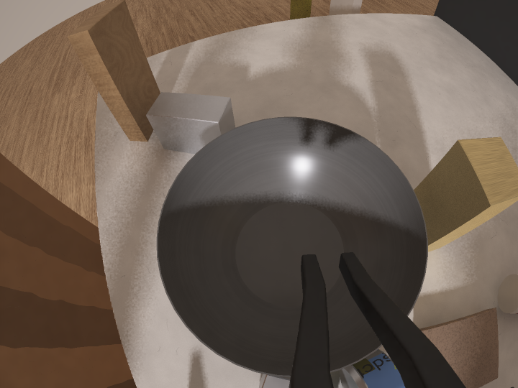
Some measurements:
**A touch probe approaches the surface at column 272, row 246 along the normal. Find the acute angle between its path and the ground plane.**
approx. 90 deg

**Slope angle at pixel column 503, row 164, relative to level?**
approx. 0 deg

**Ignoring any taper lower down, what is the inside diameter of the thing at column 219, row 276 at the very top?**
approx. 8.1 inches

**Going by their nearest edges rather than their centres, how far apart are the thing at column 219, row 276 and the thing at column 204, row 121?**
approx. 1.2 inches

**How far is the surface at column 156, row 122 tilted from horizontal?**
approx. 90 deg

